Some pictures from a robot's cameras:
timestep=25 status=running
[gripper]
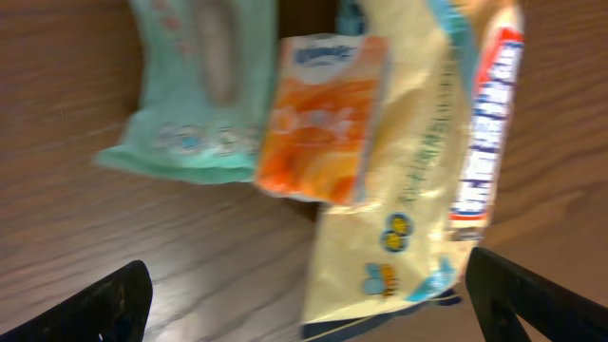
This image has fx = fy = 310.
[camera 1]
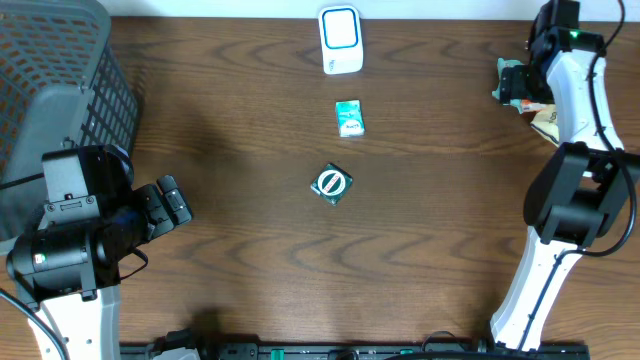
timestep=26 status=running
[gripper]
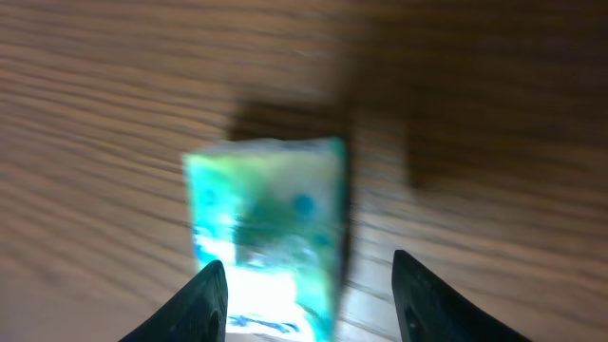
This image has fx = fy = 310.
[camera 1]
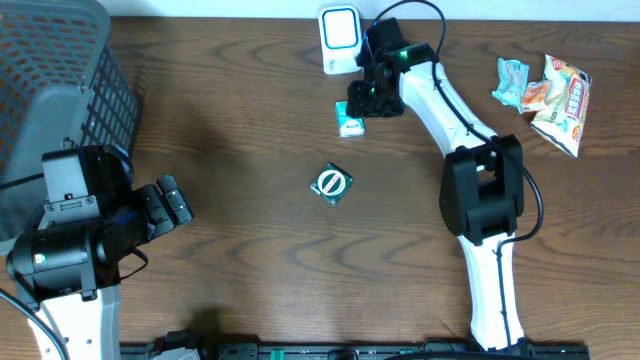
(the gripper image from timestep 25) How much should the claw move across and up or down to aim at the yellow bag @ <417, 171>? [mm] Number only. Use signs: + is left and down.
-51, -14
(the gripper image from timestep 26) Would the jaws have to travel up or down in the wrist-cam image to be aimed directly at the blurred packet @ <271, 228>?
up
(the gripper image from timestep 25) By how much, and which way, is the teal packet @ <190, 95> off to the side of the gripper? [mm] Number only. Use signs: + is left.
45
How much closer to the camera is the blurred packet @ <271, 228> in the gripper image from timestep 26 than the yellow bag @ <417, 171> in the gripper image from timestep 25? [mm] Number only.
33
